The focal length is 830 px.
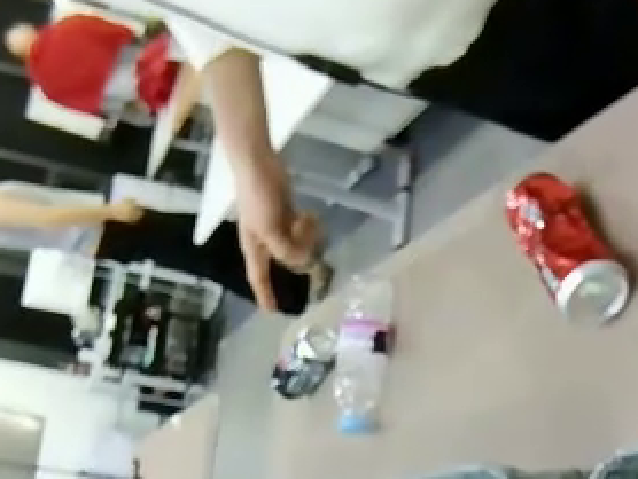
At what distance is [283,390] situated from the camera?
1.052m

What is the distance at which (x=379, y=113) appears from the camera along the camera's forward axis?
102.56 inches

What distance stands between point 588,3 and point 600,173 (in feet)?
0.636

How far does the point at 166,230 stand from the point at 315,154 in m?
0.679

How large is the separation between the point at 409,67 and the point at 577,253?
0.278 m

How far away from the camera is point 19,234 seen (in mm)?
3089

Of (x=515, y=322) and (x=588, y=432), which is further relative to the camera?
(x=515, y=322)

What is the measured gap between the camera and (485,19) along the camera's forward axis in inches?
28.18

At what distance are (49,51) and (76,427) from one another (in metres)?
2.691

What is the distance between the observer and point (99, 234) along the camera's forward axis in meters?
3.058

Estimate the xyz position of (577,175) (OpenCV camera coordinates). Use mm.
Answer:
(199, -53, 633)

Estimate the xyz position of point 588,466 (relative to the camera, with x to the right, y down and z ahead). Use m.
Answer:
(0.182, 0.150, 0.532)

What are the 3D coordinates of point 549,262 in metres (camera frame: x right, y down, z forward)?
(0.155, 0.013, 0.552)

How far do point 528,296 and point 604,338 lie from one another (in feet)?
0.362

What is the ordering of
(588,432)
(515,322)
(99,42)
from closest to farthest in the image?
(588,432) < (515,322) < (99,42)

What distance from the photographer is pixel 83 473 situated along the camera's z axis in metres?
5.223

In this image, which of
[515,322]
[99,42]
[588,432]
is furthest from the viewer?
[99,42]

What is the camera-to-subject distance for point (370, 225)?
11.833 feet

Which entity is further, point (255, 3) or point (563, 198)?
point (255, 3)

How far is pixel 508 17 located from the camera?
28.18 inches

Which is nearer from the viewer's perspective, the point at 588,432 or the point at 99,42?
the point at 588,432

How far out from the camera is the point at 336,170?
11.128ft

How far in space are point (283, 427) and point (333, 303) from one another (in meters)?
0.201
